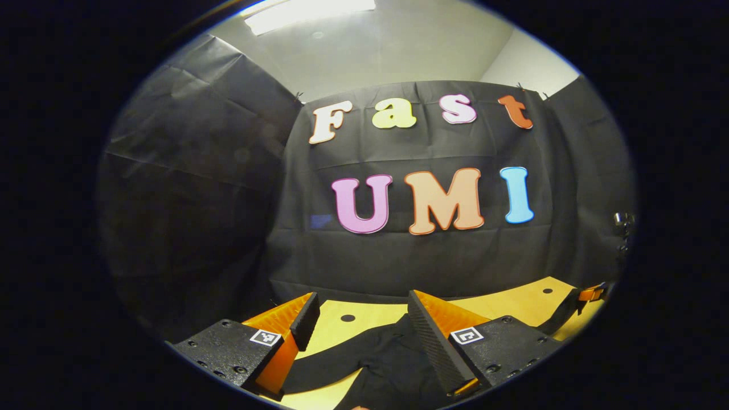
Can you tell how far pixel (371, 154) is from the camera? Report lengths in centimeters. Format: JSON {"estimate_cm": 82.8}
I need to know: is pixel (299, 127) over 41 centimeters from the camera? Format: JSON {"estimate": true}
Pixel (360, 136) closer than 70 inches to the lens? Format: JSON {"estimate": true}
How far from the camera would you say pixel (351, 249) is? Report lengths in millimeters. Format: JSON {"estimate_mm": 808}
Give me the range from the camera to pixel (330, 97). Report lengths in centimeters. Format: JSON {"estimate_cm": 96.4}
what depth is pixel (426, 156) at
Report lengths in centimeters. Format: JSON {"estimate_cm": 73.6}
